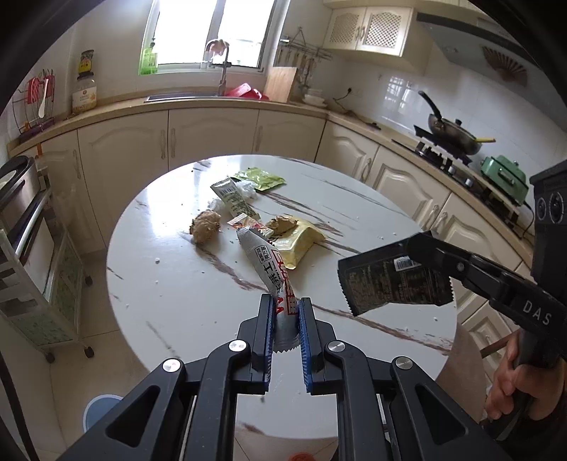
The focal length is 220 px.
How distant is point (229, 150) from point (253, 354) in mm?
1050

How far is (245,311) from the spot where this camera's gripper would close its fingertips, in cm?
8.3

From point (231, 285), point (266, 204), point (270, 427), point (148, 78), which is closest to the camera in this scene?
point (270, 427)

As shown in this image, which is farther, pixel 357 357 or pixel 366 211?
pixel 366 211

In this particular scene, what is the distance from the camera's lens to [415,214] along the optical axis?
836 millimetres

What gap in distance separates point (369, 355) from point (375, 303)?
5.8 centimetres

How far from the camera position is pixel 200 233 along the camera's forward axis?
250 millimetres

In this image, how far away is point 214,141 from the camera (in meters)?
0.90

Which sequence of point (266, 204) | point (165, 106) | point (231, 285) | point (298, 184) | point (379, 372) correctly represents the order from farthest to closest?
point (165, 106), point (298, 184), point (266, 204), point (231, 285), point (379, 372)

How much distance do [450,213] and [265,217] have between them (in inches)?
30.72

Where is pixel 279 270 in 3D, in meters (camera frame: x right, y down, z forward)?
(-0.003, 0.013, 0.126)

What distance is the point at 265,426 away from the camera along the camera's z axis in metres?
0.13

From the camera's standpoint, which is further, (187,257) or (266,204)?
(266,204)

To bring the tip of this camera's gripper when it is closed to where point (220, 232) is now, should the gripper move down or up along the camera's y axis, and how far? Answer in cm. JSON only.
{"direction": "up", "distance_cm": 5.4}

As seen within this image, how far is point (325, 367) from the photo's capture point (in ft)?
0.23

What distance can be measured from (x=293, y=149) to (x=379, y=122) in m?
0.80

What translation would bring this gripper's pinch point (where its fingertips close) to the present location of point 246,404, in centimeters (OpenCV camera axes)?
(-2.8, 8.3, 0.7)

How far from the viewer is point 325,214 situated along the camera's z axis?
36.2cm

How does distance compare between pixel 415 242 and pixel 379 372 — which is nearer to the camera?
pixel 379 372

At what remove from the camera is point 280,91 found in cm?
106.5

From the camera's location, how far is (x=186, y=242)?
0.25m

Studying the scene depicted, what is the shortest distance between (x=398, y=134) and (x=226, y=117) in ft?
3.70

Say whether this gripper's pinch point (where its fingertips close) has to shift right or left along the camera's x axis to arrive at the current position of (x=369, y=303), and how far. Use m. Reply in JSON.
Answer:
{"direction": "right", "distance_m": 0.073}

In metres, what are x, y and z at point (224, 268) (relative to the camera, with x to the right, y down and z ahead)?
(-0.064, 0.021, 0.235)

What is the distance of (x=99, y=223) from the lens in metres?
0.81

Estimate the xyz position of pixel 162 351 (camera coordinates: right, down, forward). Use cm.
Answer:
(-10.0, 8.6, 15.2)

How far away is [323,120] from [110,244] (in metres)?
1.22
